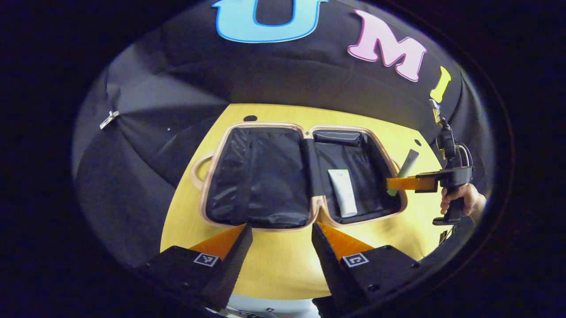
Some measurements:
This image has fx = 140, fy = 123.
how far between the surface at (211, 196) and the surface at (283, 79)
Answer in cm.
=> Estimated: 46.1 cm.
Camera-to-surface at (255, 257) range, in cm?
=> About 22.4 cm.
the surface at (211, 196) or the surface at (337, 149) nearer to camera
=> Pretty sure it's the surface at (211, 196).
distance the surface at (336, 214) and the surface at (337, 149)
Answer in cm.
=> 23.5 cm or so.
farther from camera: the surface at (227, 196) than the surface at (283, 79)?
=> No.
